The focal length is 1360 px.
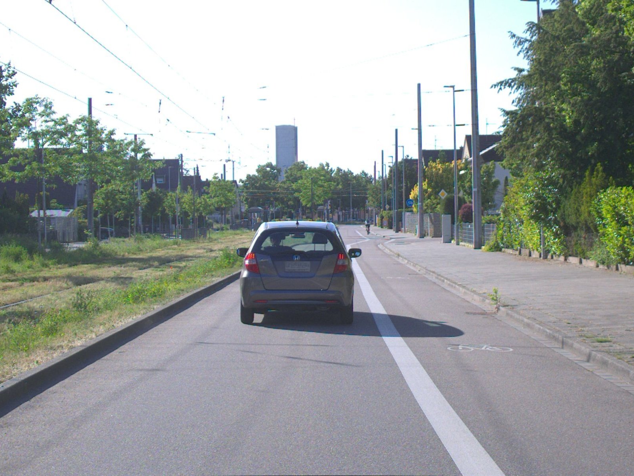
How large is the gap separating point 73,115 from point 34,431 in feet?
143

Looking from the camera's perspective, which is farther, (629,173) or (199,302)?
(629,173)

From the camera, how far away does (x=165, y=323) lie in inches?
753

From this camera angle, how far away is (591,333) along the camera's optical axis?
16.4 m

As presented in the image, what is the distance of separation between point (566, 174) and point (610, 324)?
23.7 metres

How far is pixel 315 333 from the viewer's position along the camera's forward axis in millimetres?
17770

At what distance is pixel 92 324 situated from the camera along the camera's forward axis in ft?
56.8

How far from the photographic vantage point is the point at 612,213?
115 ft

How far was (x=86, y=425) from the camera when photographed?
32.1 feet

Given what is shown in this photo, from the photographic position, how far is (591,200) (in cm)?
3724

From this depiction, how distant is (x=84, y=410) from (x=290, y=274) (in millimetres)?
8441

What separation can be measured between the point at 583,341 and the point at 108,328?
5673 mm

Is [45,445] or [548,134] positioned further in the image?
[548,134]

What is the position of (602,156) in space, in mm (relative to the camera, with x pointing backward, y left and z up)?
(-38239, -8028, 2279)

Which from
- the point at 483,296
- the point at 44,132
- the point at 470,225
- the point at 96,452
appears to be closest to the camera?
the point at 96,452

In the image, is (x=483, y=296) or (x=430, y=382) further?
(x=483, y=296)

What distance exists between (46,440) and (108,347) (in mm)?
5981

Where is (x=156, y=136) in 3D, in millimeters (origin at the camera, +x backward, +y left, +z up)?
(-75284, 8881, 5597)

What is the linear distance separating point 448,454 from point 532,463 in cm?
53

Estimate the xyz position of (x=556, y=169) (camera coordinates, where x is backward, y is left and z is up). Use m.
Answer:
(-40.33, -7.11, 2.00)

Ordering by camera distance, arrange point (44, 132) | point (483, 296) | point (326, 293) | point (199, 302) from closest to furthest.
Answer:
point (326, 293) < point (199, 302) < point (483, 296) < point (44, 132)

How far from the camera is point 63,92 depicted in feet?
169

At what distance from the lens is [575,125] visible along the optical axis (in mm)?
38665
